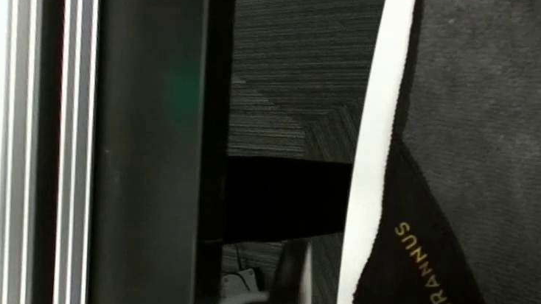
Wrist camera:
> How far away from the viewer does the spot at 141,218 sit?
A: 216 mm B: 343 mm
A
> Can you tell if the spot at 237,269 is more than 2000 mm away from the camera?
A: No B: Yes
A
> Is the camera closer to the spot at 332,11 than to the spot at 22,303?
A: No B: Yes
A
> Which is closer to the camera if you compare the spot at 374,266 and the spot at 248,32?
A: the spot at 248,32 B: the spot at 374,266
B
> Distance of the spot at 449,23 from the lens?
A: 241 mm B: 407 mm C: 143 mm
A
